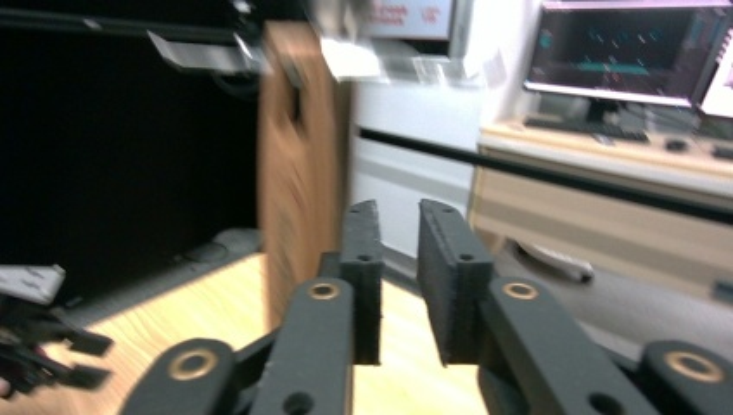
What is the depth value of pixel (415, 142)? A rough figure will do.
Approximately 1.3 m.
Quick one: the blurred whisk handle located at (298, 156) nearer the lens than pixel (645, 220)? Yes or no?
yes
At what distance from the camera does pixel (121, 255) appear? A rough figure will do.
1.5 m from the camera.
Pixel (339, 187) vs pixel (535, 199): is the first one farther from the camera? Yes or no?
no
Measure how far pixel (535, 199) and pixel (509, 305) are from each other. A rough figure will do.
1.5 m
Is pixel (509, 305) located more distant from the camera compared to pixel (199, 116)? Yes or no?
no
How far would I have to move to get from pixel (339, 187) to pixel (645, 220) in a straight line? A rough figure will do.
Roughly 1.4 m in a straight line.
